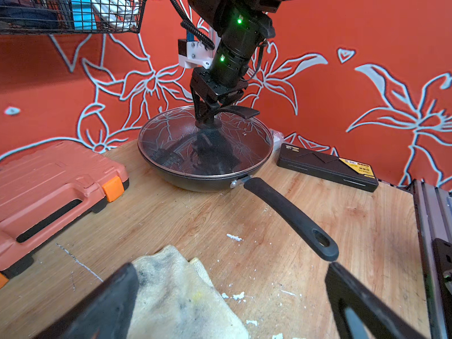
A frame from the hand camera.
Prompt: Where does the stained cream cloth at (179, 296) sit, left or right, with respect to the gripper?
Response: left

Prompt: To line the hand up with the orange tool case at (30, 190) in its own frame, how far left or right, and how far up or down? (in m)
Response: 0.335 meters to the left; 0.092 meters down

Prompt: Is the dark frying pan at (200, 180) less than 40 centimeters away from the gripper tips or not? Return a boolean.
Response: true

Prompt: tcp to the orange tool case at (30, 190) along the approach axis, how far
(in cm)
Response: 20.0 centimeters

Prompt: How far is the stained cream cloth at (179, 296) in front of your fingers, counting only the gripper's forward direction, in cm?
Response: 7.8 centimeters

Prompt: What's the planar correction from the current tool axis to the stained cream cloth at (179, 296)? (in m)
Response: 0.064 meters to the left; 0.157 meters down

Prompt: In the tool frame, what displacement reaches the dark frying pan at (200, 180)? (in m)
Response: 0.054 meters to the left; 0.089 meters down; 0.225 meters forward

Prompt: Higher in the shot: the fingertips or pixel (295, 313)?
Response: the fingertips

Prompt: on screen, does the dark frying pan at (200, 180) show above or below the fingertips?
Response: above

